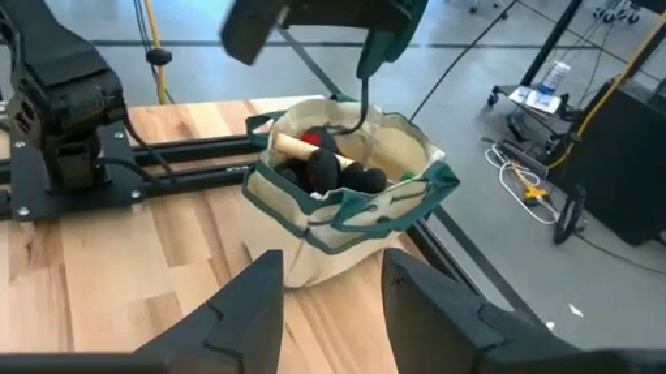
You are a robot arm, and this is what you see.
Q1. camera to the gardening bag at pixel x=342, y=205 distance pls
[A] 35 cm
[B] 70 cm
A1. A

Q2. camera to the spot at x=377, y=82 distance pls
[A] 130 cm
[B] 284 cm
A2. B

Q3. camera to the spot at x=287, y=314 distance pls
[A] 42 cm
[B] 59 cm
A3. A

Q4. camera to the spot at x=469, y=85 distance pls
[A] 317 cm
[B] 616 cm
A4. A

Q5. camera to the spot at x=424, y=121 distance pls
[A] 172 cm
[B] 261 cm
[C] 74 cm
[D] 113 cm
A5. B

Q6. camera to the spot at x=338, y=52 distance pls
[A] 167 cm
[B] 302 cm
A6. B

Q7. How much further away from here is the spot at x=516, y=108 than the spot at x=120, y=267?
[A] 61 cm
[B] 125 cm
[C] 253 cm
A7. C

